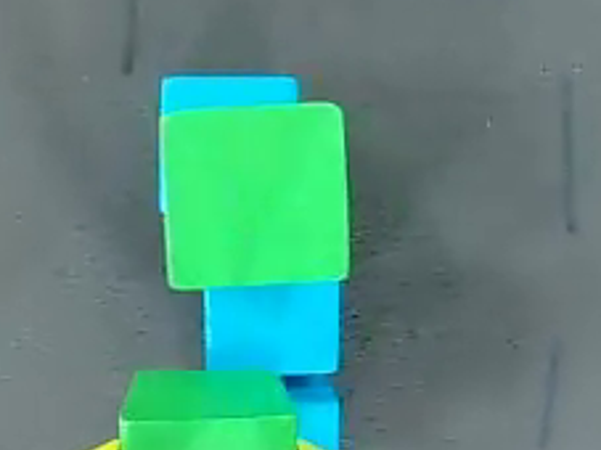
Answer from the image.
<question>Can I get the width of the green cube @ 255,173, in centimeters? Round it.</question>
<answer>3 centimeters</answer>
